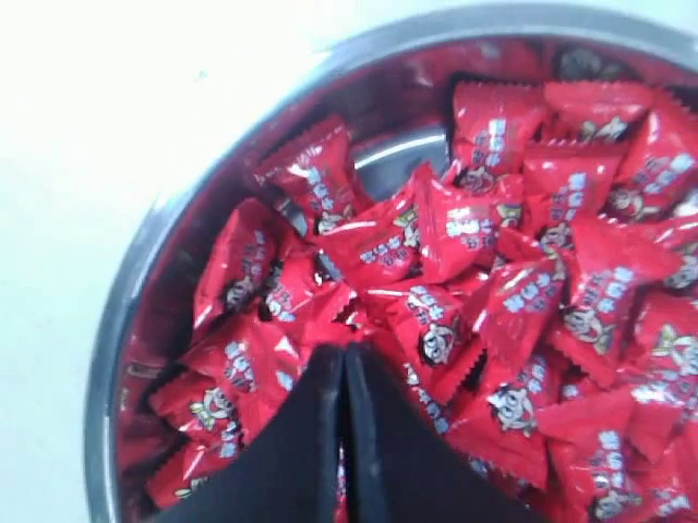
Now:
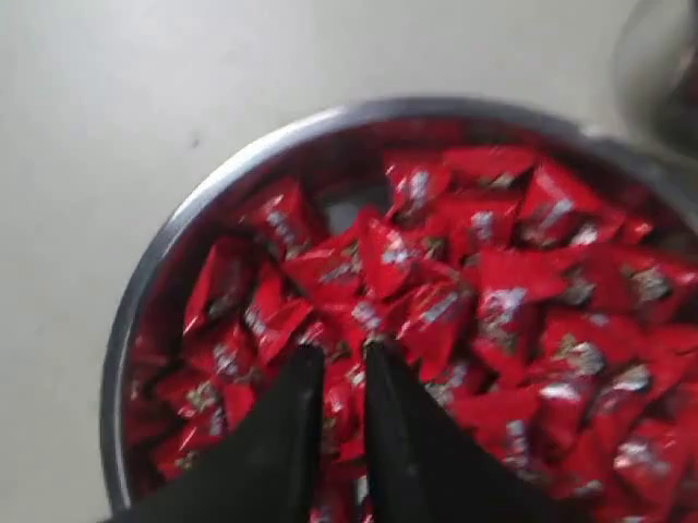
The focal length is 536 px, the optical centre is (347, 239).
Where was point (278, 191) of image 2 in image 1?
[316, 139]
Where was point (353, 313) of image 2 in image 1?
[410, 299]
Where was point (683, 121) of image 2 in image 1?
out of view
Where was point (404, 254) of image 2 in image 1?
[474, 225]
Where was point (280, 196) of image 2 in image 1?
[318, 147]
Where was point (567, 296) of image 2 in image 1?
[674, 279]
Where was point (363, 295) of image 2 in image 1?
[418, 278]
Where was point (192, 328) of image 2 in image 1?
[206, 319]
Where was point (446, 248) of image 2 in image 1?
[523, 219]
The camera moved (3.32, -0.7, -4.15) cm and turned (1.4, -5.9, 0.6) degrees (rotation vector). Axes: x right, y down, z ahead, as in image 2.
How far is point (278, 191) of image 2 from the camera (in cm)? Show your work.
In image 1: (316, 139)
Lens distortion: small
Corrected for the turn = (316, 139) rotated by (-1.4, 5.9, -0.6) degrees = (370, 153)
Disparity in x = 370 - 278 = 92 px
Pixels from centre = 370 - 347 = 23 px
Depth = (focal length × move right - pixels from centre × move ahead) / disparity = (536 × 3.32 - 23 × (-4.15)) / 92 = (1779.52 - (-95.45)) / 92 = 1874.97 / 92 = 20.4 cm
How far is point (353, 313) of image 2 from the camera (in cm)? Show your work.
In image 1: (410, 299)
Lens distortion: small
Corrected for the turn = (410, 299) rotated by (-1.4, 5.9, -0.6) degrees = (468, 313)
Disparity in x = 468 - 353 = 115 px
Pixels from centre = 468 - 347 = 121 px
Depth = (focal length × move right - pixels from centre × move ahead) / disparity = (536 × 3.32 - 121 × (-4.15)) / 115 = (1779.52 - (-502.15)) / 115 = 2281.67 / 115 = 19.8 cm
